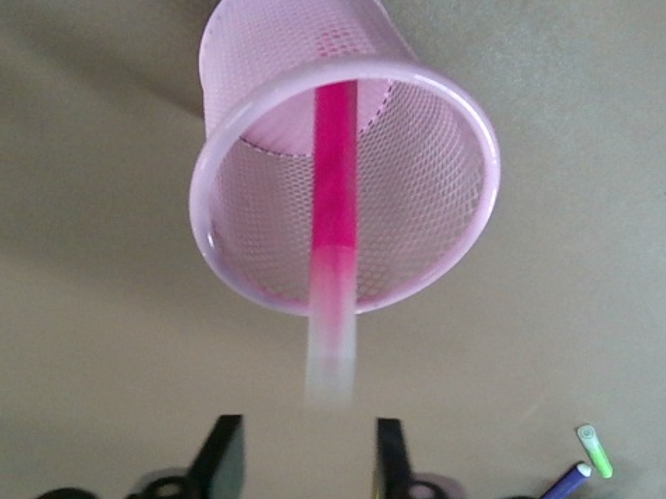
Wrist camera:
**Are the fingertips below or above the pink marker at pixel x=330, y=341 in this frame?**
In the frame, the fingertips are below the pink marker at pixel x=330, y=341.

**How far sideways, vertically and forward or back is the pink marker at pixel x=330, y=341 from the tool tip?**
Seen from the gripper's frame, the fingertips reach the pink marker at pixel x=330, y=341 by moving 1 cm right, 4 cm up and 1 cm back.

